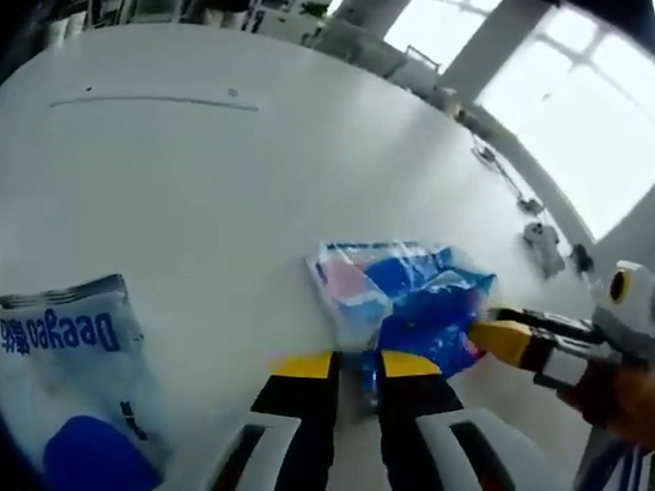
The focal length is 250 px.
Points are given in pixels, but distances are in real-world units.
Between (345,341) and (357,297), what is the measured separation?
0.082ft

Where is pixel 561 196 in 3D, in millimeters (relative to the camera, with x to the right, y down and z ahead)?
(1768, -375, 1300)

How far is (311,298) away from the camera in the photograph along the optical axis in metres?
0.142

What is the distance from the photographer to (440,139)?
52.8cm

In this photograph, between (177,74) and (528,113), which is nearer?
(177,74)

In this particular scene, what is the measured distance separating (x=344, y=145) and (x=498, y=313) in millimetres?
235

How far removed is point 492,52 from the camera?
157.2 centimetres

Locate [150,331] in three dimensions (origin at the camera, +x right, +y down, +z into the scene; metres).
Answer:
(-0.084, 0.039, 0.093)

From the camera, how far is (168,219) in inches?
5.10

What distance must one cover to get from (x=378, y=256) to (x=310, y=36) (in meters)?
3.046

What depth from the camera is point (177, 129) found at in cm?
17.7

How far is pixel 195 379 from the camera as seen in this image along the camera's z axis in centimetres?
9.0

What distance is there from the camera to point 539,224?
16.23 inches

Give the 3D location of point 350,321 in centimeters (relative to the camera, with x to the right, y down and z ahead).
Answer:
(1.1, 3.9, 12.7)

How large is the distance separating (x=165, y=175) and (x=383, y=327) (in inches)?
6.67

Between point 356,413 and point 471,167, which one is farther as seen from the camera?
point 471,167

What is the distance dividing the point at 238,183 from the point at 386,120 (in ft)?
1.146

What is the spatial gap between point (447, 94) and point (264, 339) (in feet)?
6.707

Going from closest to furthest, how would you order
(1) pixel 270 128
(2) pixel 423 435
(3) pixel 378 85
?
(2) pixel 423 435 < (1) pixel 270 128 < (3) pixel 378 85

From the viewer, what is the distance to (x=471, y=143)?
0.781 metres

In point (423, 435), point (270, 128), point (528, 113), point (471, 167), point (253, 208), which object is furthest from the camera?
point (528, 113)

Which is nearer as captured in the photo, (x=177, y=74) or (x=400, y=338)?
(x=400, y=338)

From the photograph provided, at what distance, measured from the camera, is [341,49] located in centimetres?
96.6
